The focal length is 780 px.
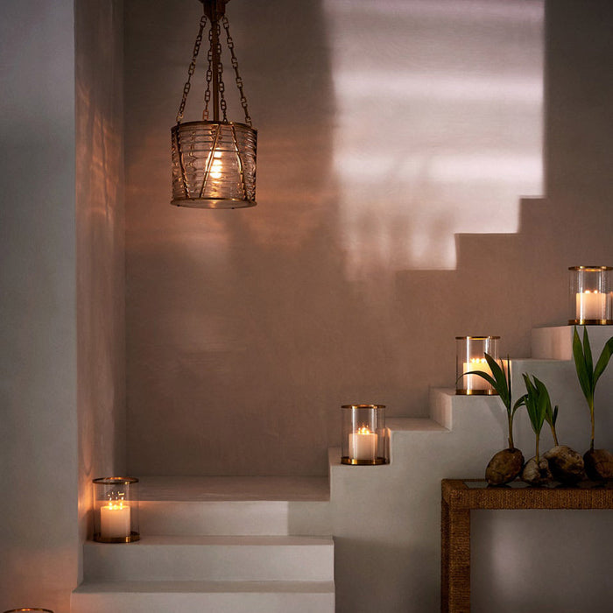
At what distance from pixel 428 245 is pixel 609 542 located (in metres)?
1.31

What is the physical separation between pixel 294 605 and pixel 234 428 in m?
0.96

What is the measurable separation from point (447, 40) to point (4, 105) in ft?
5.90

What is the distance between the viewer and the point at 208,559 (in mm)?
2512

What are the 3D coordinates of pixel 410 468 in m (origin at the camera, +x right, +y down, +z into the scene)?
(0.36, 0.55, 2.68)

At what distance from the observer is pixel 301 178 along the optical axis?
322 cm

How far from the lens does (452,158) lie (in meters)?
3.23

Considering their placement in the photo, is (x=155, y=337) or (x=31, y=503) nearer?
(x=31, y=503)

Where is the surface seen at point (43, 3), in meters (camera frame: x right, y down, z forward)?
(-0.80, -0.93, 2.39)

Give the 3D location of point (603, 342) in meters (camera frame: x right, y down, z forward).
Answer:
(1.02, 0.12, 2.69)

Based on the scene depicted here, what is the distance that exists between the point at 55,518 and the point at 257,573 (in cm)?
65

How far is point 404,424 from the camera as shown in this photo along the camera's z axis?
2.95m

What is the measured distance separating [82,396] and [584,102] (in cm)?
230

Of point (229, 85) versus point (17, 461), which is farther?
point (229, 85)

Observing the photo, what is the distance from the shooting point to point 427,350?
127 inches

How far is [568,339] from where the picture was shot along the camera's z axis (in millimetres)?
2738

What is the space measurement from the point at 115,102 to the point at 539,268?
1831 mm

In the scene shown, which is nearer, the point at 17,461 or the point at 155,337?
the point at 17,461

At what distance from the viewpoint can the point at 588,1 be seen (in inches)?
128

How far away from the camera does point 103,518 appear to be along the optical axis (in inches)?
99.7

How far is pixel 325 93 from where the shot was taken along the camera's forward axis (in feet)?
10.6
